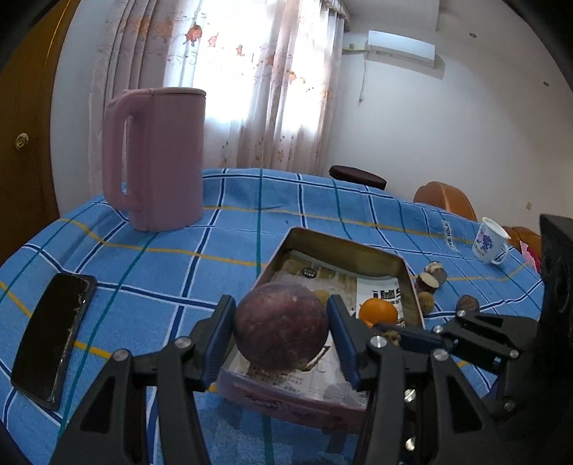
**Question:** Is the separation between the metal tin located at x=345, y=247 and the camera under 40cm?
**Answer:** Yes

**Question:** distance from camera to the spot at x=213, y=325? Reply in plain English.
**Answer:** Its depth is about 8.6cm.

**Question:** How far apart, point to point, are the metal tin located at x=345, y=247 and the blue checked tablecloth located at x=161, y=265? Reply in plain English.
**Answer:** 22.1cm or so.

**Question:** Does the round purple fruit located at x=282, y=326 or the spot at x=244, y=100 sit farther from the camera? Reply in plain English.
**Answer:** The farther one is the spot at x=244, y=100.

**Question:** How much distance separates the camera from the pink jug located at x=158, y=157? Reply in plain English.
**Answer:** It's about 25.0cm away.

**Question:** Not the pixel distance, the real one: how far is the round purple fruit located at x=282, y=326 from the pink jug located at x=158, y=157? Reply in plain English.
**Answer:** That's roughly 27.6cm.

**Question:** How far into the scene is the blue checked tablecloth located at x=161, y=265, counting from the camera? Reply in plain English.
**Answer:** I'd estimate 22.5cm.

